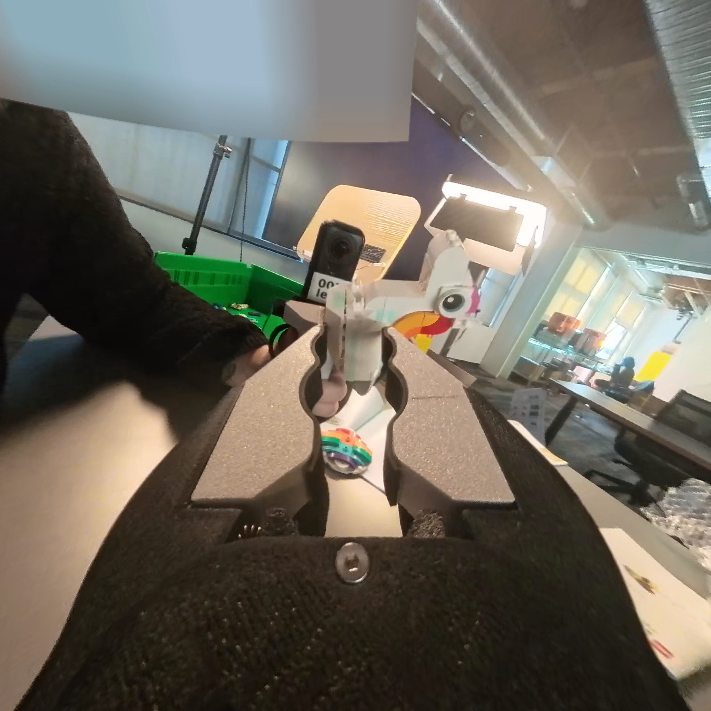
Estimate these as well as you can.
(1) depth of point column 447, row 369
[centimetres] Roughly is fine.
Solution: 72
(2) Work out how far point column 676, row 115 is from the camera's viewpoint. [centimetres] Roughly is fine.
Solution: 267
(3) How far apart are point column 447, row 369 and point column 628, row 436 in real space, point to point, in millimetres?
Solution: 2689
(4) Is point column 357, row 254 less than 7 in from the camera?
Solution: no
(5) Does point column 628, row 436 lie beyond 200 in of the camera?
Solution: no
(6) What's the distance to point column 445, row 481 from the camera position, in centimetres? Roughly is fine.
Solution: 7
